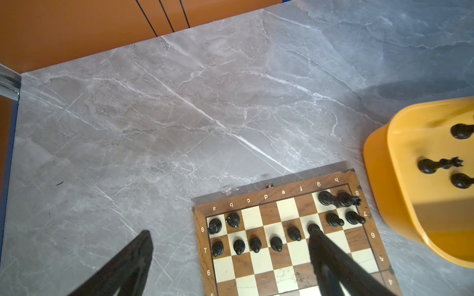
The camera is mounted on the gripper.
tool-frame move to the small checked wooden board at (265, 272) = right 0.047 m, down 0.150 m, forward 0.062 m
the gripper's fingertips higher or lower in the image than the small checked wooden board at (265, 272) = higher
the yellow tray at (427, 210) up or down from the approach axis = down
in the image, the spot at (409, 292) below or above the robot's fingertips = below
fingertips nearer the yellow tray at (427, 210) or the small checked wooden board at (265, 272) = small checked wooden board
